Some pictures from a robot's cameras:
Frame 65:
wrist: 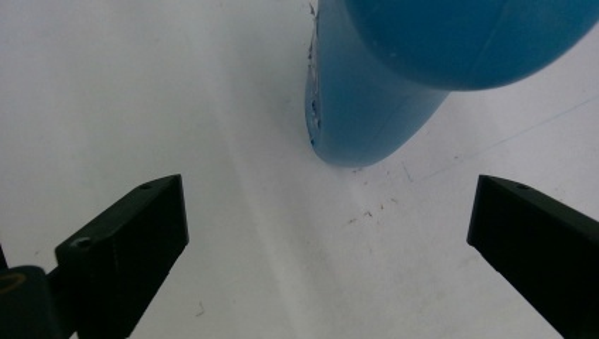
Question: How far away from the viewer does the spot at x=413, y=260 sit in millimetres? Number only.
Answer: 184

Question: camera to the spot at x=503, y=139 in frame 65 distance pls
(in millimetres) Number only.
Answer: 191

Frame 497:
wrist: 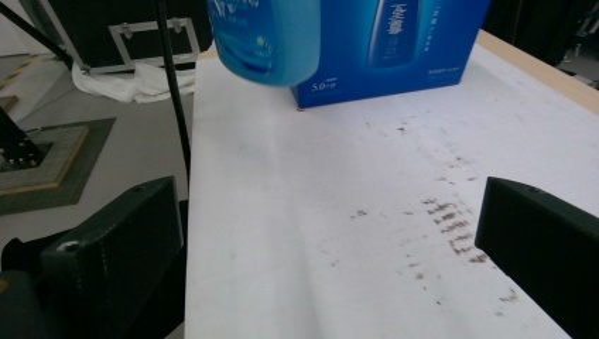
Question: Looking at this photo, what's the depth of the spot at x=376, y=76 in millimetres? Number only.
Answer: 414

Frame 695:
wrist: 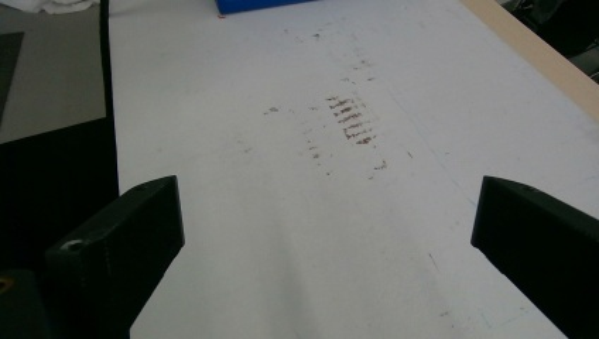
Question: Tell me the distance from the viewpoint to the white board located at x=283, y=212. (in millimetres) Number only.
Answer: 274

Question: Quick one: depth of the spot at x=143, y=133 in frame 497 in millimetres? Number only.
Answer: 1513

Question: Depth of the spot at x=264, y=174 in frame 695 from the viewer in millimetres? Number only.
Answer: 294

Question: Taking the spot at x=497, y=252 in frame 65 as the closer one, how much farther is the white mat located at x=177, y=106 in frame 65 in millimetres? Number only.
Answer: 113

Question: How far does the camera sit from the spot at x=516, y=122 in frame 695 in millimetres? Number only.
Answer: 341

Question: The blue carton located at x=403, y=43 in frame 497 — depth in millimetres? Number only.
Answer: 388

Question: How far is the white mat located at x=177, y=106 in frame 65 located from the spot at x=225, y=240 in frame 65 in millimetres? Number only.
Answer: 92

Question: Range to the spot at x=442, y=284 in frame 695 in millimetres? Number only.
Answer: 245

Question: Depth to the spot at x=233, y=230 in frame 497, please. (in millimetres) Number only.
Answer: 286

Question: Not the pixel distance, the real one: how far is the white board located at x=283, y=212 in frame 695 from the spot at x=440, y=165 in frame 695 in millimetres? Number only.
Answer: 163

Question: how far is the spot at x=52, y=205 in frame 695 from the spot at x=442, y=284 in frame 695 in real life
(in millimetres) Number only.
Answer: 461

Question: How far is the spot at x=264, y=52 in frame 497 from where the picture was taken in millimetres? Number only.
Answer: 185

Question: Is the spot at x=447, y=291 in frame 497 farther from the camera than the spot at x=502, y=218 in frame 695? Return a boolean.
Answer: True

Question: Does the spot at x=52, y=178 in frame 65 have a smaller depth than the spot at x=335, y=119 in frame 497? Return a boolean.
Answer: True

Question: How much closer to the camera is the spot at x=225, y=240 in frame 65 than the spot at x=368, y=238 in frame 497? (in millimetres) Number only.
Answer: 83

